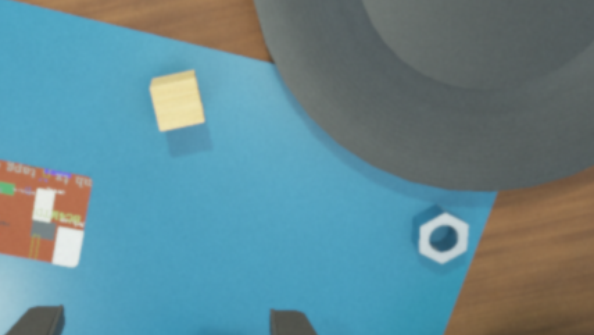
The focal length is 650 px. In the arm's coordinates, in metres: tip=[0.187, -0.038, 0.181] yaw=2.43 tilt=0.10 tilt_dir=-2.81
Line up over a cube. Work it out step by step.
Cube: at (176, 100)
Spot straight below the gripper: (179, 94)
Offset right in the picture ~ -0.002 m
Offset up in the picture ~ -0.004 m
Picture right, in the arm's axes = (cos(yaw), sin(yaw)) = (cos(2.43), sin(2.43)) = (-0.757, 0.653)
Picture up, in the arm's axes = (-sin(yaw), cos(yaw)) = (-0.653, -0.757)
Move = offset right * picture right + offset up * picture up = -0.002 * (-0.757, 0.653) + (-0.004) * (-0.653, -0.757) = (0.004, 0.002) m
New position = tip + move = (0.187, -0.038) + (0.004, 0.002) = (0.191, -0.036) m
Distance to move = sqrt(0.004**2 + 0.002**2) = 0.004 m
Already lined up (within 0.02 m)? 0.004 < 0.02, so yes
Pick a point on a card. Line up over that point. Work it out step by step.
Card: at (4, 207)
Spot straight below the gripper: (179, 94)
Offset right in the picture ~ -0.096 m
Offset up in the picture ~ -0.068 m
Picture right, in the arm's axes = (cos(yaw), sin(yaw)) = (cos(2.43), sin(2.43)) = (-0.757, 0.653)
Picture up, in the arm's axes = (-sin(yaw), cos(yaw)) = (-0.653, -0.757)
Move = offset right * picture right + offset up * picture up = -0.096 * (-0.757, 0.653) + (-0.068) * (-0.653, -0.757) = (0.117, -0.011) m
New position = tip + move = (0.187, -0.038) + (0.117, -0.011) = (0.304, -0.049) m
Distance to move = sqrt(0.117**2 + (-0.011)**2) = 0.118 m
Already lined up (within 0.02 m)? 0.118 >= 0.02, so no
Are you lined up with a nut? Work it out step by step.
Nut: at (447, 242)
Spot straight below the gripper: (179, 94)
Offset right in the picture ~ 0.147 m
Offset up in the picture ~ -0.089 m
Picture right, in the arm's axes = (cos(yaw), sin(yaw)) = (cos(2.43), sin(2.43)) = (-0.757, 0.653)
Picture up, in the arm's axes = (-sin(yaw), cos(yaw)) = (-0.653, -0.757)
Move = offset right * picture right + offset up * picture up = 0.147 * (-0.757, 0.653) + (-0.089) * (-0.653, -0.757) = (-0.053, 0.163) m
New position = tip + move = (0.187, -0.038) + (-0.053, 0.163) = (0.134, 0.125) m
Distance to move = sqrt((-0.053)**2 + 0.163**2) = 0.171 m
Lined up (within 0.02 m)? 0.171 >= 0.02, so no
